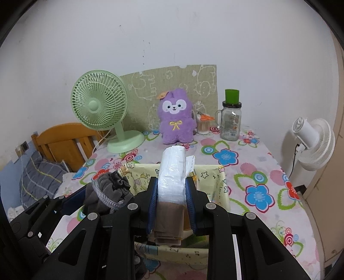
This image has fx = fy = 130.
What depth does the camera see the white plastic-wrapped packet at 173,172 at? Answer: 11.7cm.
Distance of the green fan at 99,107 from the lens? Answer: 35.4cm.
How far into the scene is pixel 84,136, counting from the camera? Answer: 65.0cm.
The purple plush toy at 175,117 is how far from the camera? Answer: 46.3cm.
So how far away from us is pixel 153,140 in this picture? Answer: 54.0cm.
Can you tell me which is farther away, pixel 266,108 or pixel 256,168? Answer: Pixel 266,108.
Is pixel 253,59 less than 96cm from the camera? Return a boolean. Answer: True
